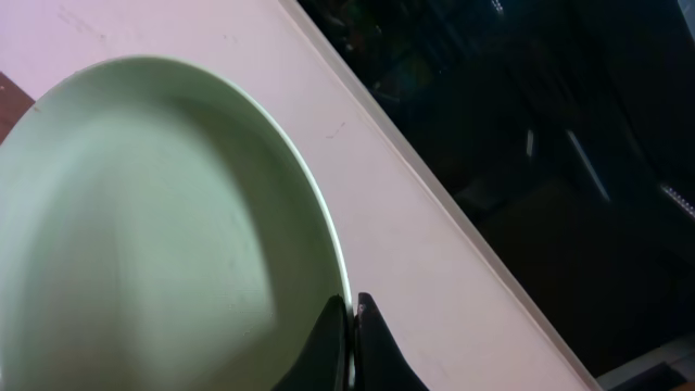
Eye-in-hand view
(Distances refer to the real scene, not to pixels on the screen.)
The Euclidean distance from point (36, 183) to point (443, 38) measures 59.6 cm.
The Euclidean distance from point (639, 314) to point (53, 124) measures 109.3 cm.
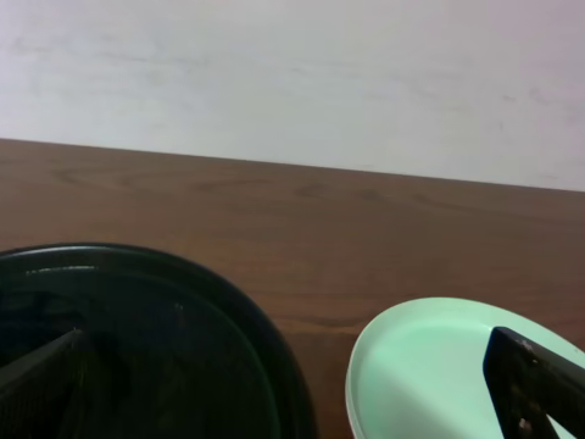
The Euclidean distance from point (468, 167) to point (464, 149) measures 3.2 cm.
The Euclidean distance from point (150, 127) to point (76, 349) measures 55.4 cm.
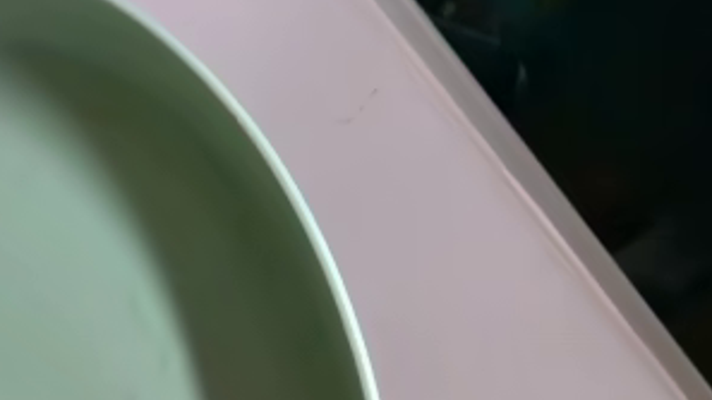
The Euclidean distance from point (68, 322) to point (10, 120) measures 3.4 cm.
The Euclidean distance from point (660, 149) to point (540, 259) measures 18.0 cm.
